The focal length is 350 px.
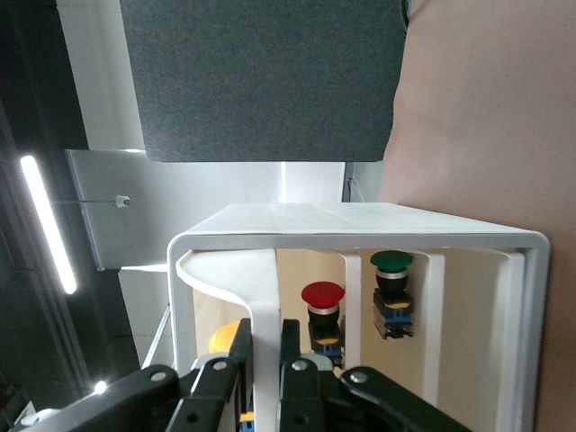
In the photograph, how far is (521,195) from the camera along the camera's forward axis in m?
0.304

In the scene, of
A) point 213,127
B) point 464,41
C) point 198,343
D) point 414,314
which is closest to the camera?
point 198,343

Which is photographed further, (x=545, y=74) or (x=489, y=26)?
(x=489, y=26)

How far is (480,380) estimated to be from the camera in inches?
12.63

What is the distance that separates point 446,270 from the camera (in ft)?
0.974

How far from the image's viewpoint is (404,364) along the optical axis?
1.110 ft

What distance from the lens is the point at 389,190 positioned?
25.73 inches

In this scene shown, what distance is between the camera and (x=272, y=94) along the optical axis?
2549 millimetres

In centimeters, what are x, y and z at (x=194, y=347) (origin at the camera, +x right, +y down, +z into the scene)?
(-7.2, 9.7, 26.2)

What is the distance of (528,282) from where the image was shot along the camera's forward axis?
272 millimetres

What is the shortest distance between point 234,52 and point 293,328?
259.3 centimetres

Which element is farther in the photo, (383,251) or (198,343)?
(383,251)

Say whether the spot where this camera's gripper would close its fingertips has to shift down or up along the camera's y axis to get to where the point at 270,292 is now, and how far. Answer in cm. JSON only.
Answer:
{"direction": "up", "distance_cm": 2.8}

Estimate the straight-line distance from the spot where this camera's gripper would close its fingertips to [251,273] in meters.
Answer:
0.049

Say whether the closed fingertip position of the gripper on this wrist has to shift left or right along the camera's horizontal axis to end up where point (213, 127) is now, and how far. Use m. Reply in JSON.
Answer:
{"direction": "left", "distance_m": 0.575}

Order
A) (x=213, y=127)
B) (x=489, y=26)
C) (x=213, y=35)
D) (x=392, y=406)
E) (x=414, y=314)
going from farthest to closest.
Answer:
(x=213, y=127) → (x=213, y=35) → (x=489, y=26) → (x=414, y=314) → (x=392, y=406)

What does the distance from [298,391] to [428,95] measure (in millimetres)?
490

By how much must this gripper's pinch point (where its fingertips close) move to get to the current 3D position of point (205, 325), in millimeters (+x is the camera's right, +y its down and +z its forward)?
(-60, 25, 125)

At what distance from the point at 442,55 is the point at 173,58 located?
2.393 metres

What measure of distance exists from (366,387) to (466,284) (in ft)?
0.798

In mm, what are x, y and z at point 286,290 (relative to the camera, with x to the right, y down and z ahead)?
(-4, 72, 355)

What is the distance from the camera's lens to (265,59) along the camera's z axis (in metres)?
2.441

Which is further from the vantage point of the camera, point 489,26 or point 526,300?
point 489,26

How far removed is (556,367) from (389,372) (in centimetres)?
14.7

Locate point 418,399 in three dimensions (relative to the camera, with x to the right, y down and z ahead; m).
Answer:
(0.037, 0.052, 0.100)

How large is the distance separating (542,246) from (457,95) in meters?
0.223

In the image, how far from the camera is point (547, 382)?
27.4 cm
